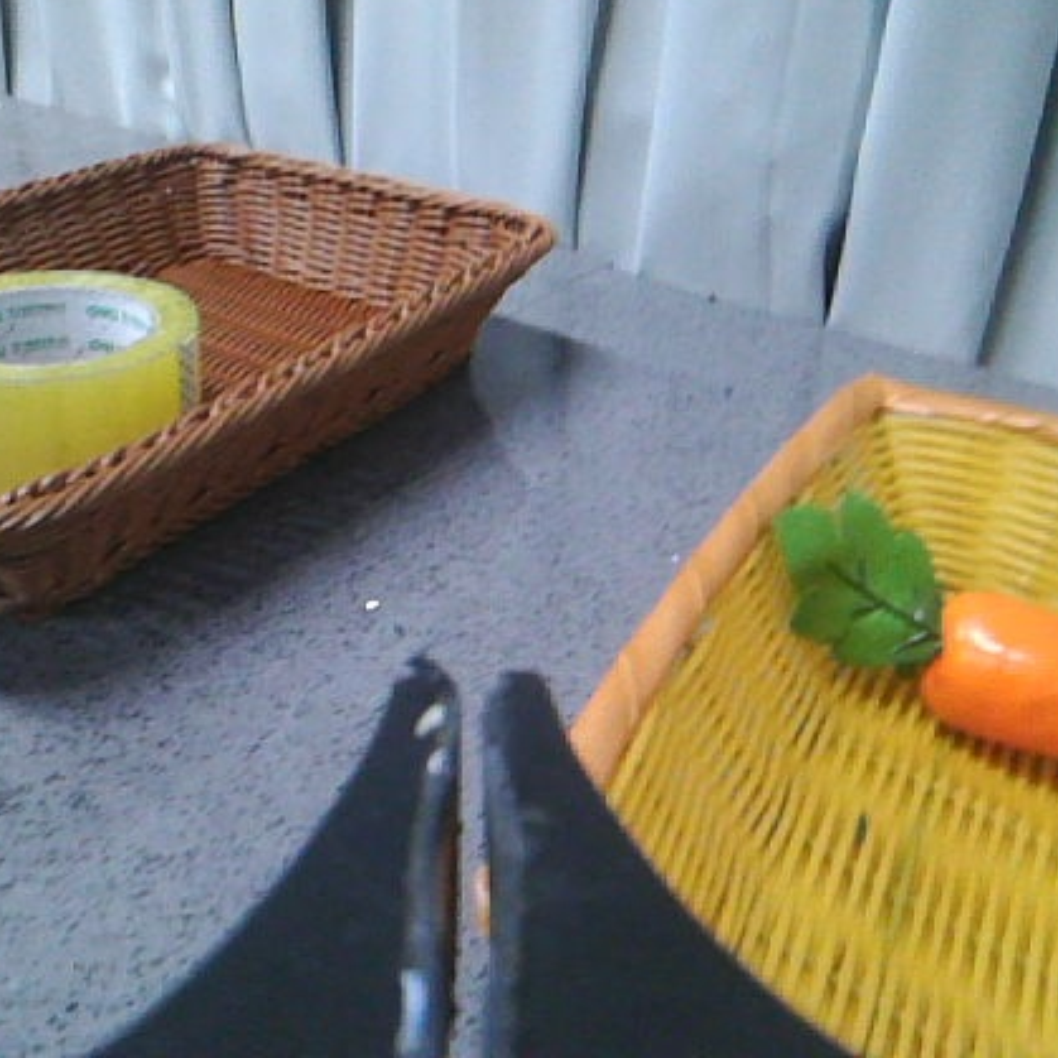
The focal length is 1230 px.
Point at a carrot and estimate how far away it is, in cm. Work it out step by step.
Pixel: (1018, 677)
Endpoints: (979, 736), (1049, 610)
Apparent span = √((1049 - 979)² + (736 - 610)²) = 144 px
Actual span ≈ 4.0 cm
Distance from the camera = focal length × actual span / apparent span = 1230 × 4.0 / 144 = 34.2 cm
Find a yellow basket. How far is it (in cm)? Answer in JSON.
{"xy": [940, 892], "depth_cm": 30.8}
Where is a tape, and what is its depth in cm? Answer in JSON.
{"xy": [26, 374], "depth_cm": 41.5}
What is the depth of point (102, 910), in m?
0.302
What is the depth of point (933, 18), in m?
0.561
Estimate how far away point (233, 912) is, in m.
0.303
